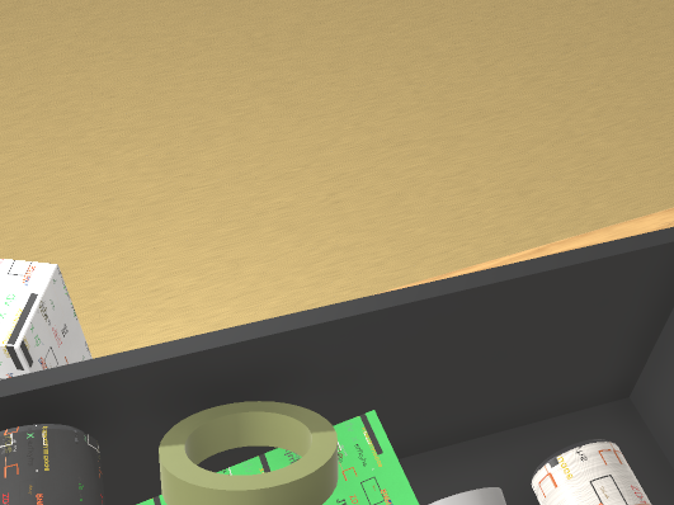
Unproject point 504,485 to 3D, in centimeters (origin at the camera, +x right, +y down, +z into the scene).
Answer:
(13.8, 19.2, 68.7)

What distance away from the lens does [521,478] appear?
27.18 inches

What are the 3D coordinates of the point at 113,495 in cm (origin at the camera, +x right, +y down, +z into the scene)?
(-16.4, 17.8, 60.9)

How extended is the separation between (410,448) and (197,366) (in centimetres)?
24.5

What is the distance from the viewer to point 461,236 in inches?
82.10

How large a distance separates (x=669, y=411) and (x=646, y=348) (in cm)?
5.5

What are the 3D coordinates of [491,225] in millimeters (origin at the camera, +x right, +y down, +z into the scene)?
(399, -71, 2112)

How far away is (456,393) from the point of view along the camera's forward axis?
0.65m

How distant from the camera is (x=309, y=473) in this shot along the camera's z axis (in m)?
0.46

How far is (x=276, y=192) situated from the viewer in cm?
218.7

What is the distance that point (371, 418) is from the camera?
1.796 ft

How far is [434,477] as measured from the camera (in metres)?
0.69

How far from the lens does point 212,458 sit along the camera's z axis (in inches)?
24.07

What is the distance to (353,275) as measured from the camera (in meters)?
2.00
